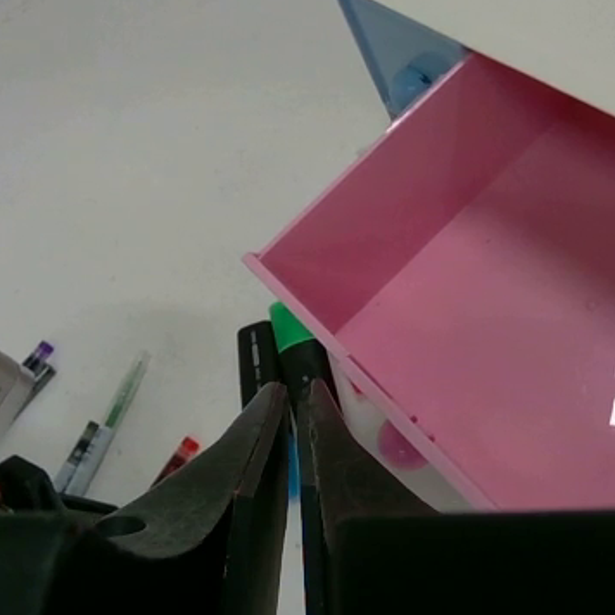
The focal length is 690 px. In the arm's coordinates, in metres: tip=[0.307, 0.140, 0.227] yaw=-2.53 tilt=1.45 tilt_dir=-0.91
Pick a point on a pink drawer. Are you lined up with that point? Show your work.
Pink drawer: pixel (576, 268)
Going straight down, the gripper lands at: (475, 571)
Offset right in the image ~ 0.068 m
Offset up in the image ~ 0.088 m
Image right, in the arm's axes = (cos(yaw), sin(yaw)) = (cos(-2.53), sin(-2.53)) = (-0.819, -0.574)
Image up, in the arm's axes = (-sin(yaw), cos(yaw)) = (0.574, -0.819)
Move = offset right * image right + offset up * image up = 0.068 * (-0.819, -0.574) + 0.088 * (0.574, -0.819) = (-0.005, -0.111) m
Target = tip + move = (0.307, 0.140) + (-0.005, -0.111) = (0.302, 0.029) m
Length of the move = sqrt((-0.005)**2 + (-0.111)**2) = 0.111 m
Lined up (within 0.02 m)? 0.111 >= 0.02, so no
